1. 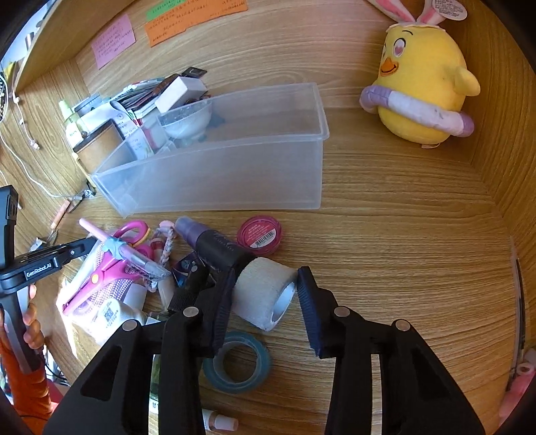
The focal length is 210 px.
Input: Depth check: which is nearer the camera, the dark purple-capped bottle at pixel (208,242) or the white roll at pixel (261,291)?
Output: the white roll
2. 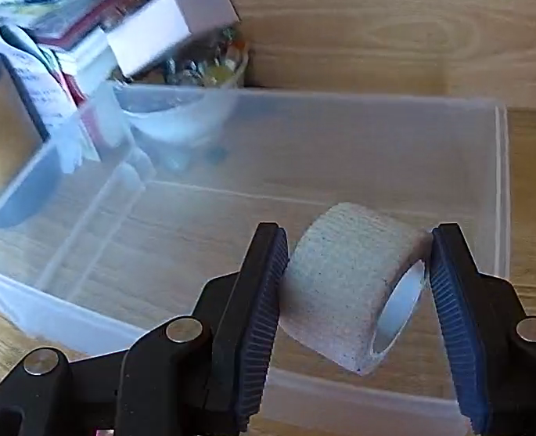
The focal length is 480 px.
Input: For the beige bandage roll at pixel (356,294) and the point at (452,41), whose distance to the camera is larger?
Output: the point at (452,41)
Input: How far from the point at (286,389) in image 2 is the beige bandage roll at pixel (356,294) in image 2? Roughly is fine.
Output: 0.06 metres
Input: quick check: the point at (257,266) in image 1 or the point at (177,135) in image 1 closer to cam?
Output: the point at (257,266) in image 1
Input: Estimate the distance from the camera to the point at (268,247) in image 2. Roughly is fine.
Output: 0.12 metres
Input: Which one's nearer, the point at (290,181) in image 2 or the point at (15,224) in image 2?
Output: the point at (15,224) in image 2
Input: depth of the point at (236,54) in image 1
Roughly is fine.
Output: 0.27 metres
